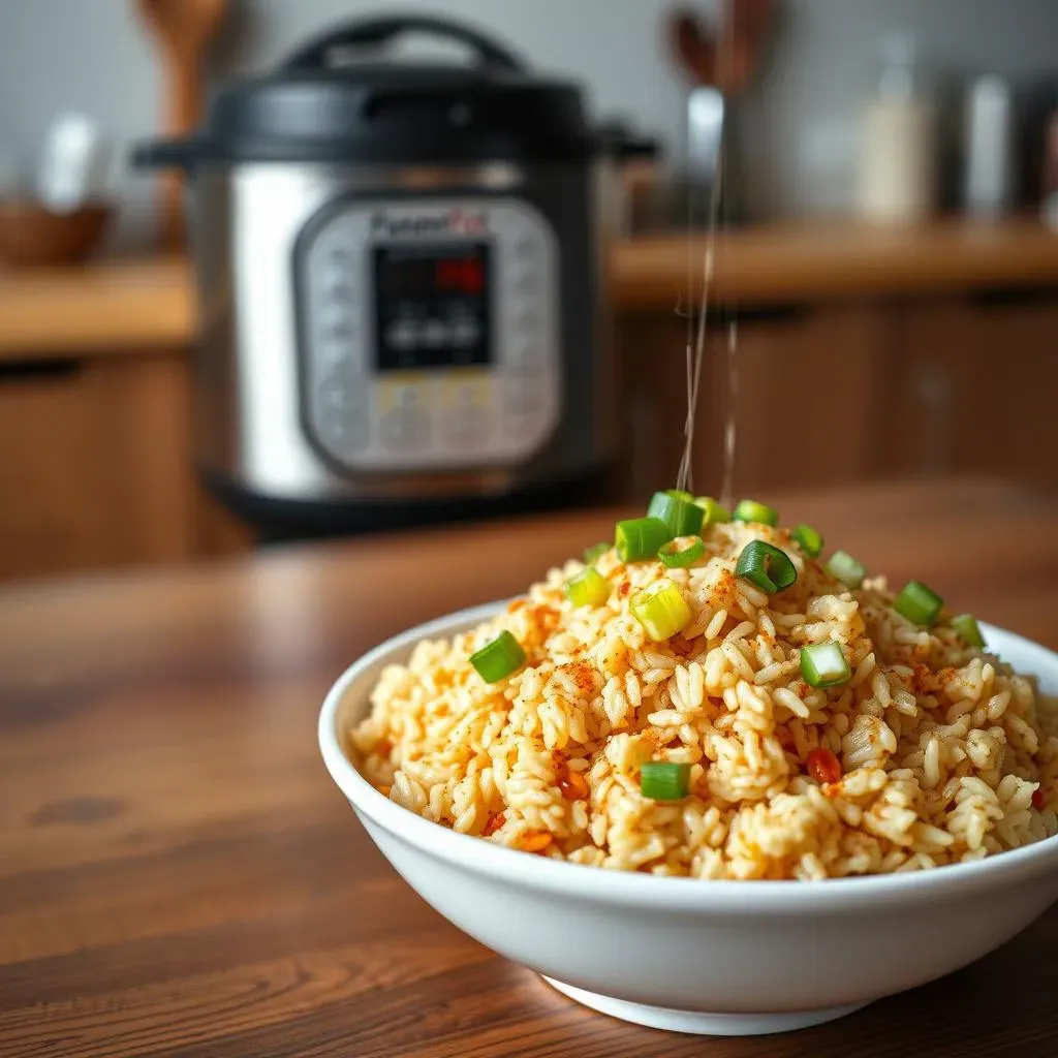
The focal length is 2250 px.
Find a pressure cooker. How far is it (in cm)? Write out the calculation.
Position in the image: (401, 283)
Opposite edges: (393, 21), (405, 521)
Apparent size = √((405 - 393)² + (521 - 21)²) = 500 px
Actual size ≈ 29.3 cm
Distance = focal length × actual size / apparent size = 2250 × 29.3 / 500 = 131.8 cm
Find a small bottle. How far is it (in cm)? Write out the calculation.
Position in the image: (897, 143)
Opposite edges: (895, 221), (901, 35)
Apparent size = √((901 - 895)² + (221 - 35)²) = 186 px
Actual size ≈ 16.3 cm
Distance = focal length × actual size / apparent size = 2250 × 16.3 / 186 = 197.2 cm
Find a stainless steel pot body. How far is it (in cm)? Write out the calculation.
Position in the image: (291, 315)
Opposite edges: (199, 335), (609, 324)
Apparent size = √((609 - 199)² + (335 - 324)²) = 410 px
Actual size ≈ 24.2 cm
Distance = focal length × actual size / apparent size = 2250 × 24.2 / 410 = 132.8 cm
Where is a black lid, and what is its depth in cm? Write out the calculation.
Position in the image: (392, 109)
Opposite edges: (141, 150), (582, 99)
Apparent size = √((582 - 141)² + (150 - 99)²) = 444 px
Actual size ≈ 25.2 cm
Distance = focal length × actual size / apparent size = 2250 × 25.2 / 444 = 127.7 cm
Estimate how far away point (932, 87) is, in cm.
205.4
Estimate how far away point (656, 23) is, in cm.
187.5
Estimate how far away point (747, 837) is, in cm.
72.0
